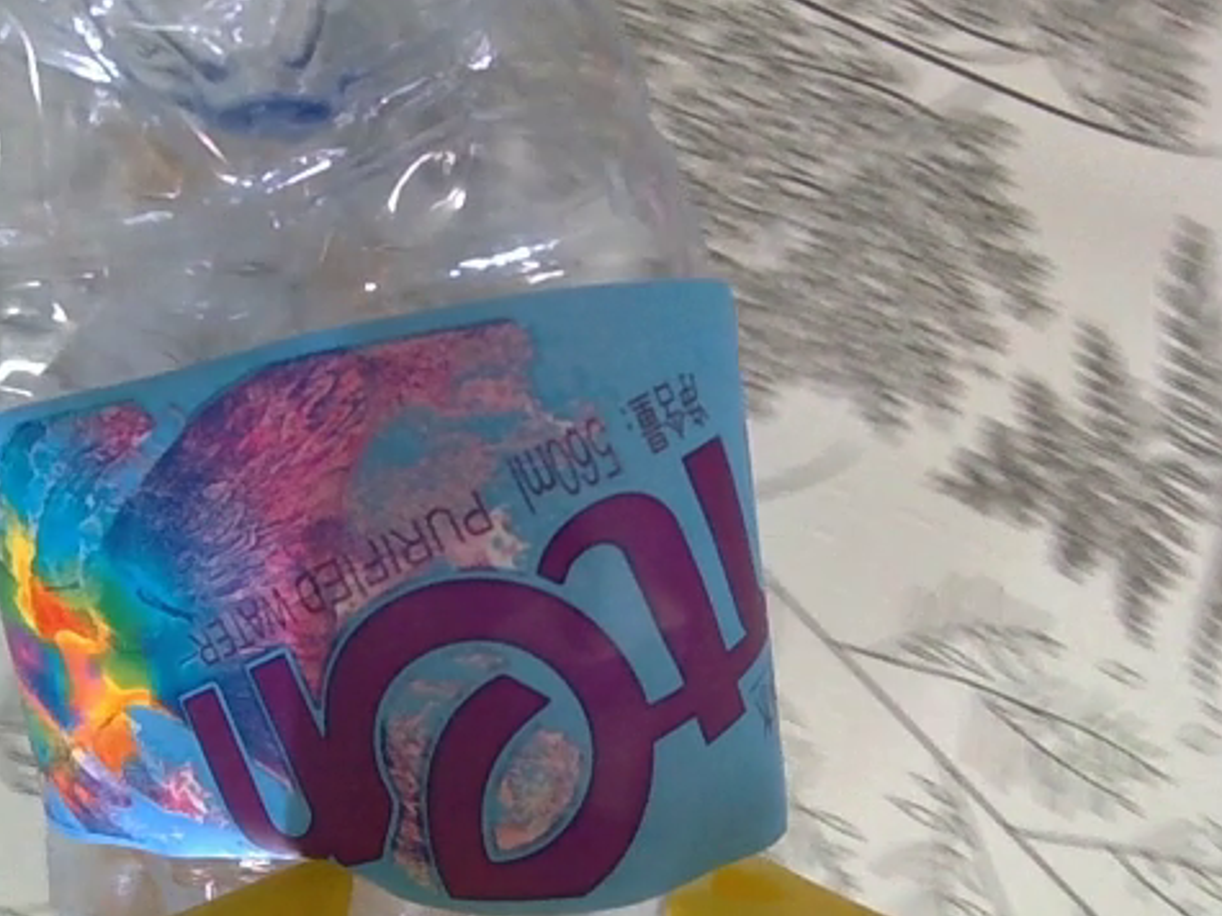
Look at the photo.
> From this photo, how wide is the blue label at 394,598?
4.8 centimetres.
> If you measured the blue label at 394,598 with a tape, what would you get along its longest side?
7.0 centimetres.
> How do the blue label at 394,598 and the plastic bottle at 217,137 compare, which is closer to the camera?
The blue label.
